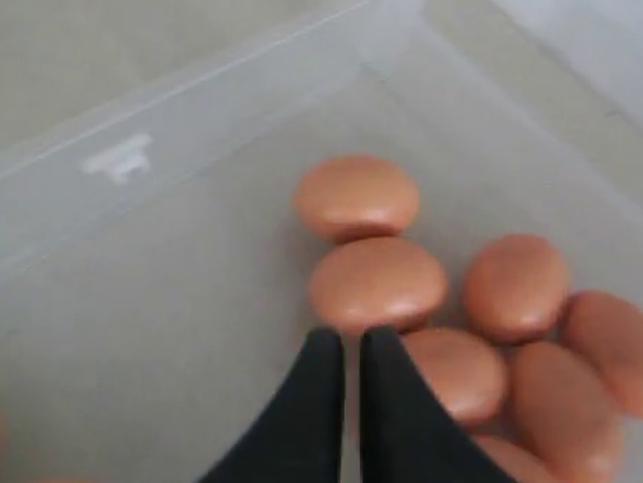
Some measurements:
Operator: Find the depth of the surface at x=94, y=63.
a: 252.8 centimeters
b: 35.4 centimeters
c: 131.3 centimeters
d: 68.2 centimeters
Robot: b
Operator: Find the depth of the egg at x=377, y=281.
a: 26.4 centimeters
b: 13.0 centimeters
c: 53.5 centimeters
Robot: a
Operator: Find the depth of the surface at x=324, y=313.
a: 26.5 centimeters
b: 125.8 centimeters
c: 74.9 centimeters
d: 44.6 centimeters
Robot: a
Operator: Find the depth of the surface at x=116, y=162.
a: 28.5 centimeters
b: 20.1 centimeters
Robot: a
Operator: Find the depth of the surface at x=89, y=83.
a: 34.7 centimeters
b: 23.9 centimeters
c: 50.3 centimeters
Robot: a
